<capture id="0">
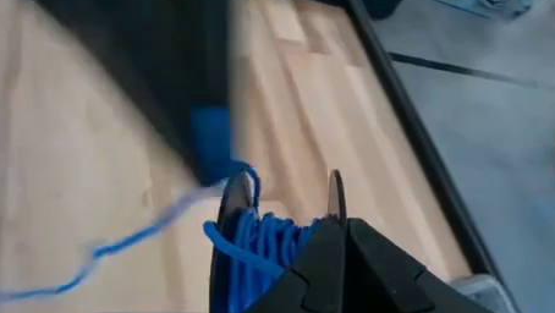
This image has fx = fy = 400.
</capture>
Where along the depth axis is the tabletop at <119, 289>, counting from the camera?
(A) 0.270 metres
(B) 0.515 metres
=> (A) 0.270 metres
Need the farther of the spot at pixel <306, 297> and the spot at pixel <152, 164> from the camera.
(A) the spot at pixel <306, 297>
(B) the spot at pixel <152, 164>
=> (B) the spot at pixel <152, 164>
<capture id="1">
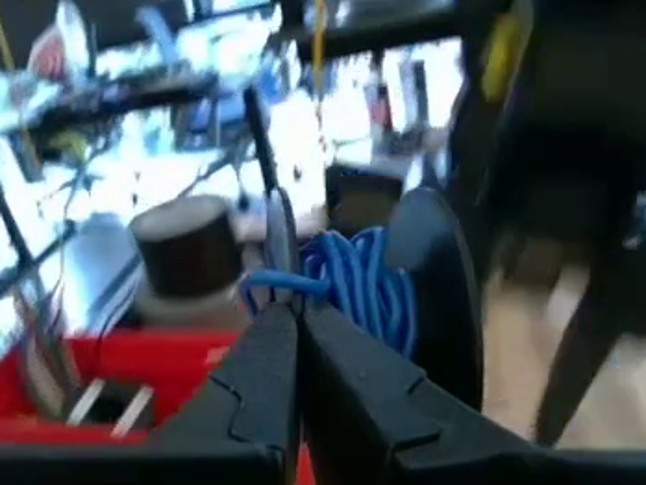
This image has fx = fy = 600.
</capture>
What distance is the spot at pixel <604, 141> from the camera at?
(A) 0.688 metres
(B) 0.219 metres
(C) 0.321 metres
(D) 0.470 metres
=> (B) 0.219 metres
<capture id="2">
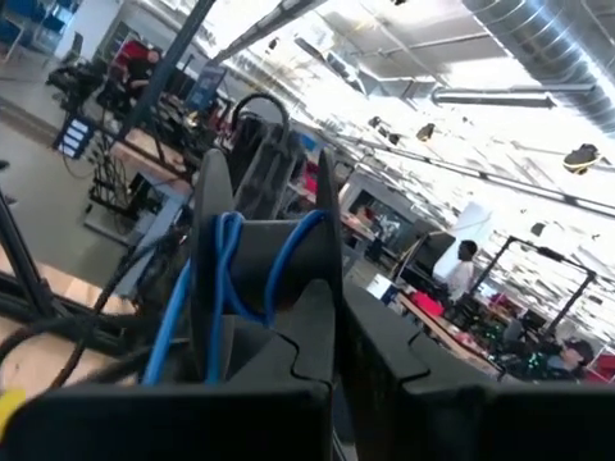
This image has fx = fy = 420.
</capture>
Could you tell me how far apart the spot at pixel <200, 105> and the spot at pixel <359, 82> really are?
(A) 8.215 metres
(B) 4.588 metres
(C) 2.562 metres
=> (C) 2.562 metres
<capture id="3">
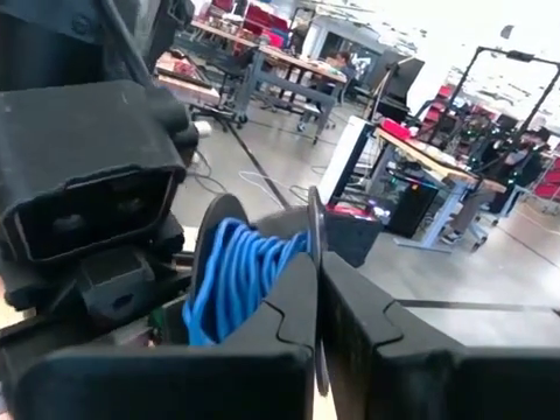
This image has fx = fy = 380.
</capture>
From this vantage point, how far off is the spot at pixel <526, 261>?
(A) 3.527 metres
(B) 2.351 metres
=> (A) 3.527 metres
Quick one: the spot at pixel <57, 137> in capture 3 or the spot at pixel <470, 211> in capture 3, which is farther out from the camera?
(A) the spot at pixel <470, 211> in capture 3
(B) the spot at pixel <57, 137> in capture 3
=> (A) the spot at pixel <470, 211> in capture 3
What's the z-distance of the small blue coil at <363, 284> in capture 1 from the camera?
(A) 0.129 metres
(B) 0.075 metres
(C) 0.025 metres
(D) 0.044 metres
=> (A) 0.129 metres
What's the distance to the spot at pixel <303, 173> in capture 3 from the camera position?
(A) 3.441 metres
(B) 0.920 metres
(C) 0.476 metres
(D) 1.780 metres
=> (A) 3.441 metres
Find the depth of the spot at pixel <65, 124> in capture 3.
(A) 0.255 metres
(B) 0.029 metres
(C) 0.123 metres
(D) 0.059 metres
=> (C) 0.123 metres
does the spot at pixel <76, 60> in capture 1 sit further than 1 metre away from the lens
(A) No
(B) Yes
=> (B) Yes
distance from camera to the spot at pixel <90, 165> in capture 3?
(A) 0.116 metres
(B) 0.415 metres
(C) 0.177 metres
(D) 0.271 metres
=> (A) 0.116 metres
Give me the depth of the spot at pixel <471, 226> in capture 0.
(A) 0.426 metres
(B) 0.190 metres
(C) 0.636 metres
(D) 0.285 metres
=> (A) 0.426 metres
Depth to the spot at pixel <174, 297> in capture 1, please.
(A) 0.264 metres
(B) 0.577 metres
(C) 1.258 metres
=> (B) 0.577 metres
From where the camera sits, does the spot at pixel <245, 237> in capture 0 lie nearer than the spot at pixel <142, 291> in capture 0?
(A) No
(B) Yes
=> (B) Yes
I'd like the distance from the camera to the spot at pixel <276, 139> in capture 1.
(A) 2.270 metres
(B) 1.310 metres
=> (A) 2.270 metres
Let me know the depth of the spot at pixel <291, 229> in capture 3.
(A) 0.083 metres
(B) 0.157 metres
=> (B) 0.157 metres
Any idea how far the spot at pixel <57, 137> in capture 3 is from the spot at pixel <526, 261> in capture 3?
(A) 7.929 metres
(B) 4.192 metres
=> (B) 4.192 metres
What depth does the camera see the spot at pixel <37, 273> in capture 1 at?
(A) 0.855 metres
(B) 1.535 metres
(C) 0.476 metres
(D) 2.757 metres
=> (D) 2.757 metres
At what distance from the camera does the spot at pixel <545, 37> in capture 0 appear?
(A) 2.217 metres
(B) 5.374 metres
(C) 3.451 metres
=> (C) 3.451 metres
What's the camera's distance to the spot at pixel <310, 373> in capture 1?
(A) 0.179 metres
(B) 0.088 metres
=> (B) 0.088 metres
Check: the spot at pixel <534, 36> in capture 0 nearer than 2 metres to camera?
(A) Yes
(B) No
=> (B) No
